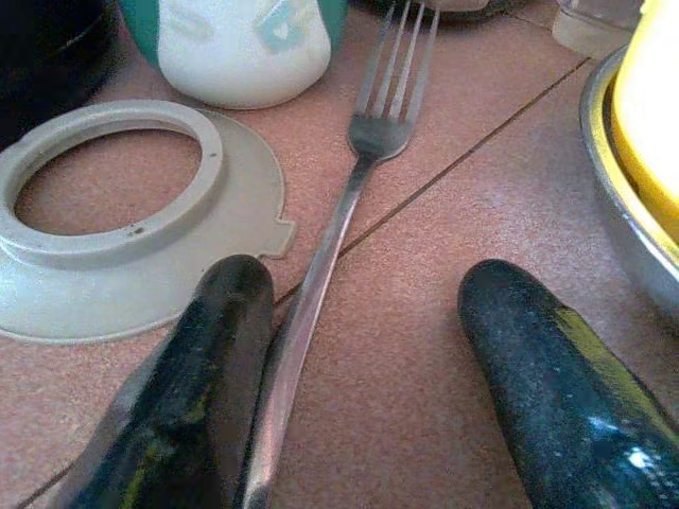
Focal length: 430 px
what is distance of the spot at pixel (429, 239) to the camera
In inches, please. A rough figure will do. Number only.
5

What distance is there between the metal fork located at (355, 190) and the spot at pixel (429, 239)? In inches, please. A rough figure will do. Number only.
1

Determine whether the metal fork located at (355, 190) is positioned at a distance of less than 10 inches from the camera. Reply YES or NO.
YES

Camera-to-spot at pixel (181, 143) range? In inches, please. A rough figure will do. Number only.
6

